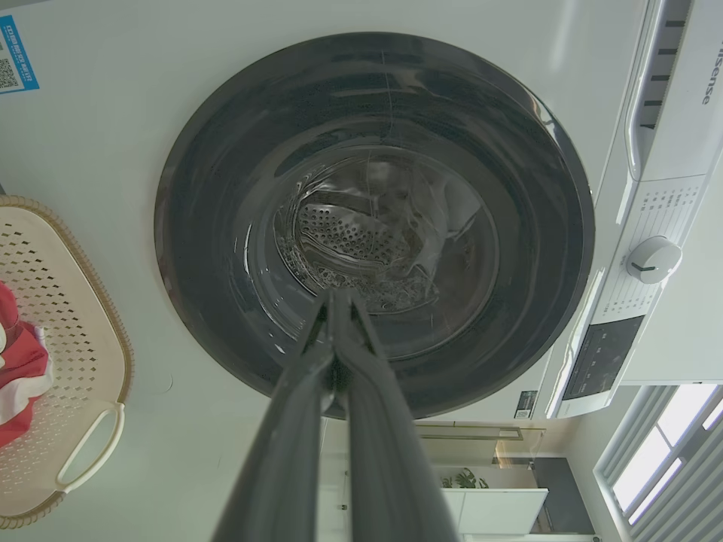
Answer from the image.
Estimate the distance between the camera and the washer at pixel 97,150. Answer in a sentence.
Answer: Measured from the camera, the washer at pixel 97,150 is 36.9 centimetres away.
What's the 3D distance the spot at pixel 696,127 to the knob at pixel 653,258? Answer in a sentence.
Answer: The distance separating the spot at pixel 696,127 and the knob at pixel 653,258 is roughly 13.6 centimetres.
How far is the basket at pixel 76,300 from where the picture was taken? Answer in a sentence.
Answer: The z-distance from the camera to the basket at pixel 76,300 is 40.4 centimetres.
